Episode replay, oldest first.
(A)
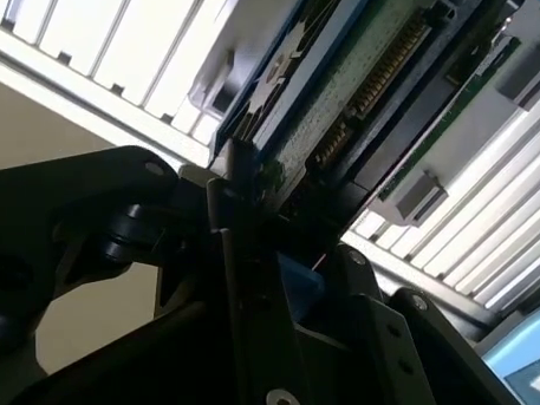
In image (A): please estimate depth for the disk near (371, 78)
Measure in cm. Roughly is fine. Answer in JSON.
{"estimate_cm": 11}
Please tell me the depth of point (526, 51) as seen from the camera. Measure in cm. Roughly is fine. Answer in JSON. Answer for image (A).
{"estimate_cm": 32}
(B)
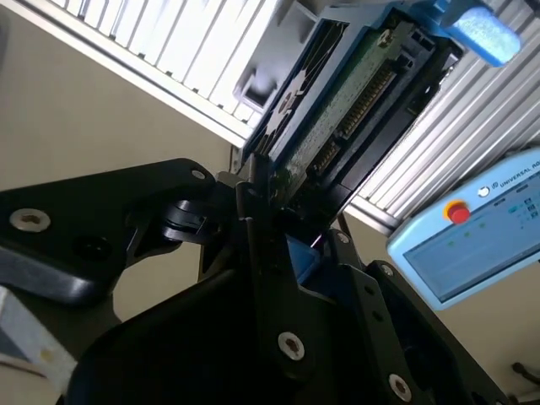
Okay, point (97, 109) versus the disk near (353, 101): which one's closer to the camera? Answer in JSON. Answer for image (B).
{"estimate": "disk near (353, 101)"}
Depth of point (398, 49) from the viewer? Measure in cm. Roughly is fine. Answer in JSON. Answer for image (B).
{"estimate_cm": 10}
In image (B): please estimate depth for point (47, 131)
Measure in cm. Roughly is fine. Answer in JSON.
{"estimate_cm": 132}
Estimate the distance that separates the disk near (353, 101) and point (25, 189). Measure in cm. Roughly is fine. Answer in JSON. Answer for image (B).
{"estimate_cm": 10}
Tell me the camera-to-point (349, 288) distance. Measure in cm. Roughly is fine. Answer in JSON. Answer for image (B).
{"estimate_cm": 9}
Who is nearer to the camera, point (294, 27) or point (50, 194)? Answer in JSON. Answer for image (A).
{"estimate": "point (50, 194)"}
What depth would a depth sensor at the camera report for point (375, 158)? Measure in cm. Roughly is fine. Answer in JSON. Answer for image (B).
{"estimate_cm": 11}
